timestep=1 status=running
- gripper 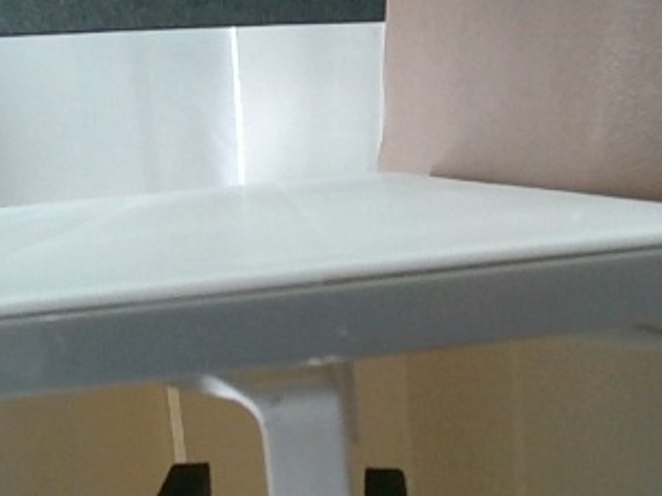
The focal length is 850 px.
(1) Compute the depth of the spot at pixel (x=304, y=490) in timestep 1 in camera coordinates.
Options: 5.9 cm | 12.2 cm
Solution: 12.2 cm
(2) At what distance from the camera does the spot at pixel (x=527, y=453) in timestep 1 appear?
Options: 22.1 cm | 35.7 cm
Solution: 22.1 cm
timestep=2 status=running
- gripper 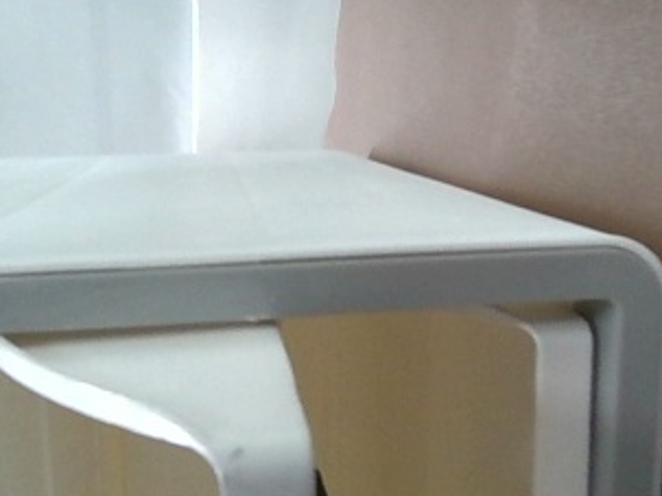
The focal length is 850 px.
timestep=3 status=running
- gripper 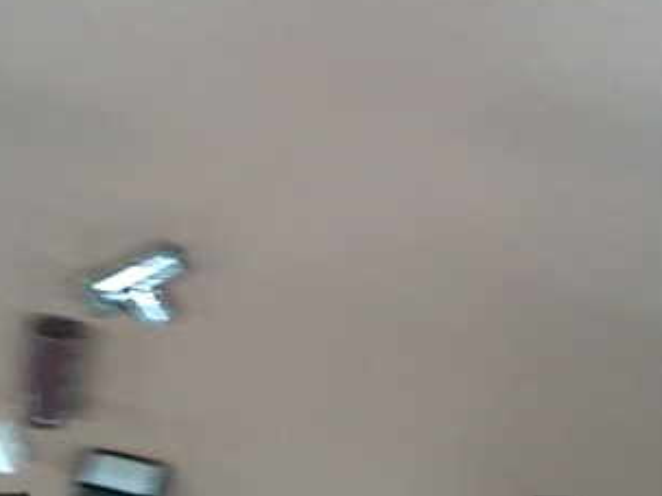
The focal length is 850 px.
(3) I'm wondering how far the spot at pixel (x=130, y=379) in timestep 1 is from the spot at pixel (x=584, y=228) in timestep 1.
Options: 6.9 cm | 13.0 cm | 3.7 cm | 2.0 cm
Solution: 6.9 cm
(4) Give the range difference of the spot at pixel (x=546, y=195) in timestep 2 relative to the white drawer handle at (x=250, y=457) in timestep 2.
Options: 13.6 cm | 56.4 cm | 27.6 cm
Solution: 13.6 cm
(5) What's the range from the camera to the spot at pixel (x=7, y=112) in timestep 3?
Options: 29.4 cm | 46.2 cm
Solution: 46.2 cm
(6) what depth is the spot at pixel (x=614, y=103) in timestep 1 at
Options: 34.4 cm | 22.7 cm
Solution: 22.7 cm
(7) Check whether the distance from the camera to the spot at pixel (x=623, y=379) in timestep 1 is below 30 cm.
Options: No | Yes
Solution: Yes
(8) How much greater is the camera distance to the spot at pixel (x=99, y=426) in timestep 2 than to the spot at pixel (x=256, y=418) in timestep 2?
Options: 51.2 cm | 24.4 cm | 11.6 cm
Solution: 11.6 cm
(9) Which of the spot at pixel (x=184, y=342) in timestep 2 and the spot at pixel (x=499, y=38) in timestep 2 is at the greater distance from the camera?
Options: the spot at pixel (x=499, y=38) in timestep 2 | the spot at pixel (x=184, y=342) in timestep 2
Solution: the spot at pixel (x=499, y=38) in timestep 2
